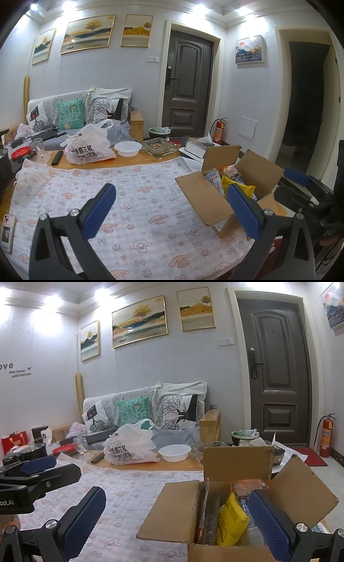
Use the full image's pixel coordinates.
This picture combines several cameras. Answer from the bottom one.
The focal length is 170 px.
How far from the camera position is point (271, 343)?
5.657 ft

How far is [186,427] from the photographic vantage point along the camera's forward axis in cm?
172.4

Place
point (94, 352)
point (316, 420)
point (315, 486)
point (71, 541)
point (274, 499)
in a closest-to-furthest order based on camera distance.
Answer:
point (71, 541)
point (315, 486)
point (274, 499)
point (316, 420)
point (94, 352)

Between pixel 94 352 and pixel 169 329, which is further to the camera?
pixel 94 352

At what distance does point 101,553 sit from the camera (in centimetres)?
24.8

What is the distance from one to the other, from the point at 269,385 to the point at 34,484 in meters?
2.24

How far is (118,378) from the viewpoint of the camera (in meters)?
2.17

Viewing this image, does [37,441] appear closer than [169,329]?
Yes

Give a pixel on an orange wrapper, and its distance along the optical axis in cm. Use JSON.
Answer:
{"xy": [248, 486], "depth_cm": 25.3}

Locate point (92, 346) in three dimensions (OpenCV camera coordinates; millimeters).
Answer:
(-1196, -1170, 2218)

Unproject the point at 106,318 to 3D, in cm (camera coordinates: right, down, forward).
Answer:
(-96.3, -157.1, 207.0)

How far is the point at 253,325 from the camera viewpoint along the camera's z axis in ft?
5.70

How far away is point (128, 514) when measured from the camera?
380 millimetres

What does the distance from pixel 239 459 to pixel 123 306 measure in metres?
2.54

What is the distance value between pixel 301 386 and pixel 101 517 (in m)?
2.38

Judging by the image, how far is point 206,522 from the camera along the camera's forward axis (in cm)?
24.6

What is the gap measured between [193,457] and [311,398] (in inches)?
79.11

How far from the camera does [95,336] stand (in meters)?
2.17

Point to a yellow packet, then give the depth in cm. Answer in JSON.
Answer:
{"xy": [231, 521], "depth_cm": 19.6}

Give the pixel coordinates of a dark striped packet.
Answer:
(207, 518)
